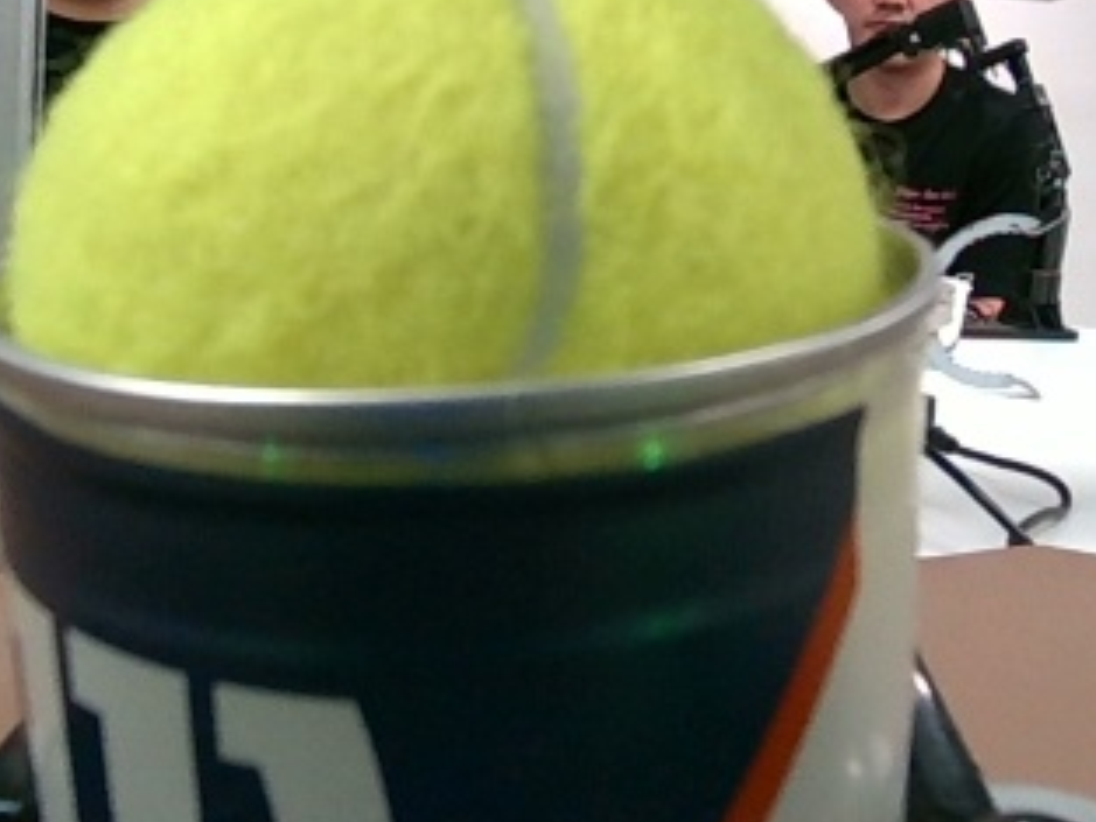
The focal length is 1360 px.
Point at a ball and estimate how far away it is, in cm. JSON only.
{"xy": [449, 148], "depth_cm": 8.2}
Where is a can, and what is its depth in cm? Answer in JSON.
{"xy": [442, 732], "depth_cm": 8.0}
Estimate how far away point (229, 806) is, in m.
0.083
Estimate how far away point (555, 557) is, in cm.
7.9
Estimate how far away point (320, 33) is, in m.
0.086
